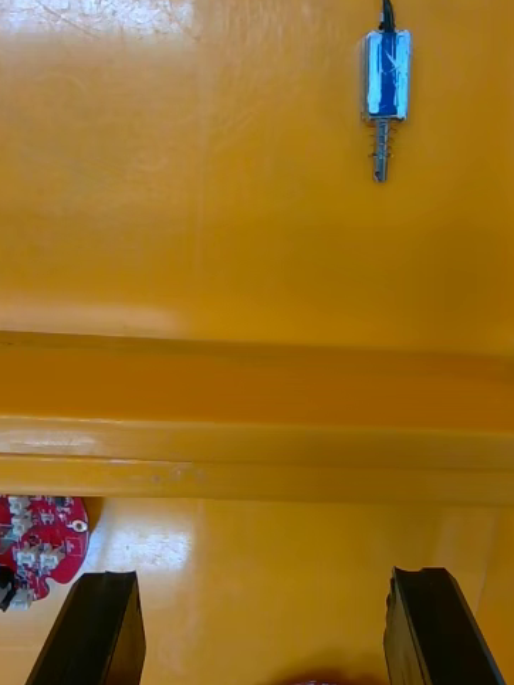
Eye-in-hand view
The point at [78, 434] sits 7.2 inches from the camera.
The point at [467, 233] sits 9.0 inches from the camera.
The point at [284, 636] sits 11.7 inches from the camera.
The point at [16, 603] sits 10.4 inches from the camera.
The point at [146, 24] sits 7.9 inches from the camera.
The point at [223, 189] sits 8.7 inches from the camera.
